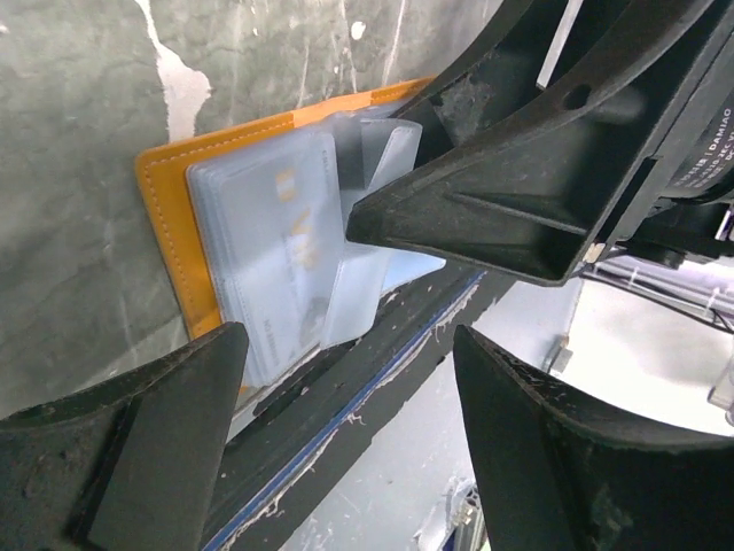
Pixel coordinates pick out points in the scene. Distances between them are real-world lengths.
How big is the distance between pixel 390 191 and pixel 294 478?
6.87 inches

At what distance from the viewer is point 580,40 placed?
162 mm

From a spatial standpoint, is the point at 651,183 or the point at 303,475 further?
the point at 303,475

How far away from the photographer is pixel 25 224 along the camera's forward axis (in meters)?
0.11

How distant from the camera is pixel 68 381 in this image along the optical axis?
134 millimetres

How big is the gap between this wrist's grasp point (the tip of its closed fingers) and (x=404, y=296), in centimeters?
13.6

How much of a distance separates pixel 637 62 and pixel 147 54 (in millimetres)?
129

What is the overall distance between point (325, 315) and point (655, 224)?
1.019 feet

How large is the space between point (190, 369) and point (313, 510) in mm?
214

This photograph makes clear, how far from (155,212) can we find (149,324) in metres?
0.04

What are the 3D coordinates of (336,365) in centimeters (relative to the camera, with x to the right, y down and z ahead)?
(-1.6, 4.8, 24.8)

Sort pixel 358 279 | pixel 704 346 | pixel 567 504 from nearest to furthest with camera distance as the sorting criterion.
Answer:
pixel 567 504
pixel 358 279
pixel 704 346

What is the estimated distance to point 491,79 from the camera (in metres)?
0.17

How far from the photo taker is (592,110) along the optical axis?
0.12 metres

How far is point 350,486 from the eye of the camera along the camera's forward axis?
31.1cm

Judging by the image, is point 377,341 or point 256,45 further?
point 377,341

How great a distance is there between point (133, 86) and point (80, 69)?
0.043ft

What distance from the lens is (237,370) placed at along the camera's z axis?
0.465 ft

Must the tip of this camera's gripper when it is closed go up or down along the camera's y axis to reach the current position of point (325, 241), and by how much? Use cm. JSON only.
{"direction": "up", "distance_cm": 3.4}

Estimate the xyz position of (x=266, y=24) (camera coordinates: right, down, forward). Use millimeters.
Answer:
(-32, -82, 144)

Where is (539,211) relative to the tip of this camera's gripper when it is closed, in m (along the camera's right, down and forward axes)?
(0.057, -0.041, 0.001)

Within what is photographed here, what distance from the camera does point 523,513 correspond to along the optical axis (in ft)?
0.28

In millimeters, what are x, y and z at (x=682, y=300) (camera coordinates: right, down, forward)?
(481, 33, 674)

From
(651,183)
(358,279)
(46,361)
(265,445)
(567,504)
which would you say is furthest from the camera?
(265,445)

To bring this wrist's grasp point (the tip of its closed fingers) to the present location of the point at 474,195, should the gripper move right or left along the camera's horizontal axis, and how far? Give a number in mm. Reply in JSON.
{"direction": "right", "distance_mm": 34}

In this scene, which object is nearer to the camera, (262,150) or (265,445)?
(262,150)

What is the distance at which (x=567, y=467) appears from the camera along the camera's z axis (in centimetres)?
6.7
